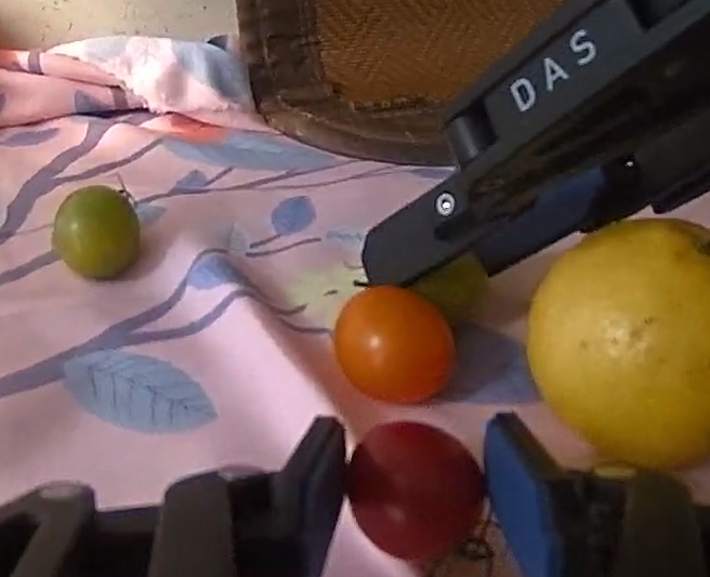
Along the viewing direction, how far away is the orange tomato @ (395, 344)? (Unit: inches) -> About 7.9 inches
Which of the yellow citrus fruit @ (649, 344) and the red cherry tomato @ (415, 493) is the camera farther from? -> The yellow citrus fruit
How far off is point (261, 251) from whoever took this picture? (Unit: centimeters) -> About 26.1 centimeters
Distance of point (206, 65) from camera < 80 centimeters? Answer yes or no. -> Yes
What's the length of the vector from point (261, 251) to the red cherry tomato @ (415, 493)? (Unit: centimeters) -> About 13.8 centimeters
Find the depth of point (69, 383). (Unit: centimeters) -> About 20.5 centimeters
